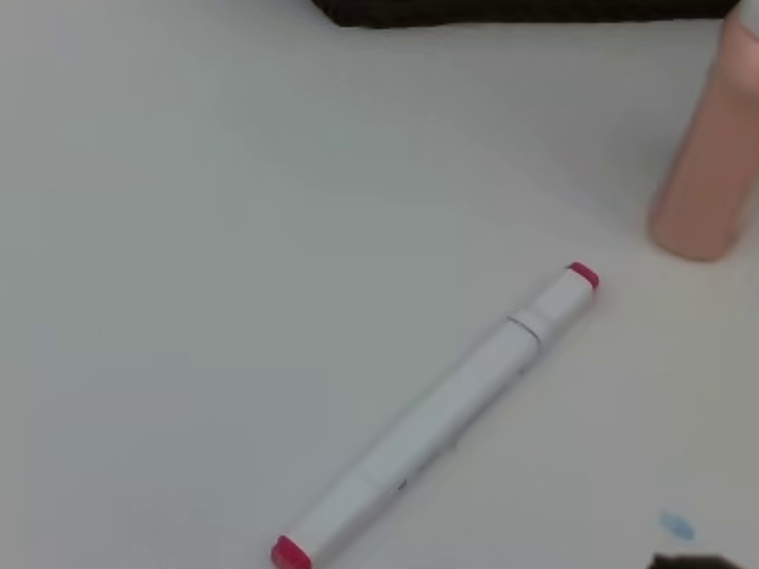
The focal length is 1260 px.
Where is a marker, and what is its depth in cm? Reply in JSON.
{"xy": [434, 424], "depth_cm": 41.9}
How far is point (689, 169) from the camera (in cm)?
44.2
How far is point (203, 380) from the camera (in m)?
0.440
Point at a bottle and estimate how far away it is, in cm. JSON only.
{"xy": [745, 121], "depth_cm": 41.7}
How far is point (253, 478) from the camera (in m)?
0.418
